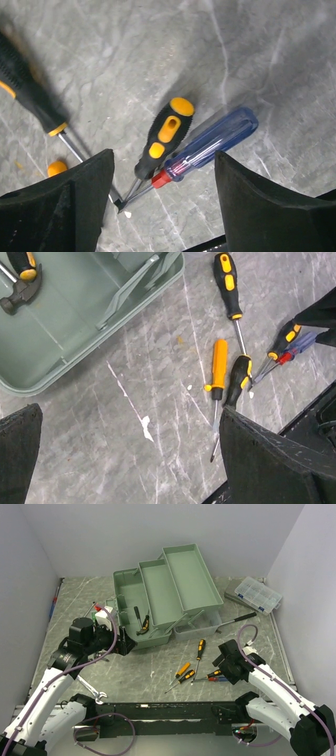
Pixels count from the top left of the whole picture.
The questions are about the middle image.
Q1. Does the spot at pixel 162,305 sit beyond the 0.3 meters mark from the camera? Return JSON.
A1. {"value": true}

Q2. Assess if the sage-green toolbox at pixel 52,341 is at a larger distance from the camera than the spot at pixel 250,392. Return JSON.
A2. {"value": false}

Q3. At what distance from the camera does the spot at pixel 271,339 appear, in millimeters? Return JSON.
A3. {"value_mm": 494}

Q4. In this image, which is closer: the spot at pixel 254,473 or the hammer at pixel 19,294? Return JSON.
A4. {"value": "spot at pixel 254,473"}

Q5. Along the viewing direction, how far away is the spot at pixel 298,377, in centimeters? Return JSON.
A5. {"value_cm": 50.7}

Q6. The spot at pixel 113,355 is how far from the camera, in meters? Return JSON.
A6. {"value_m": 0.364}

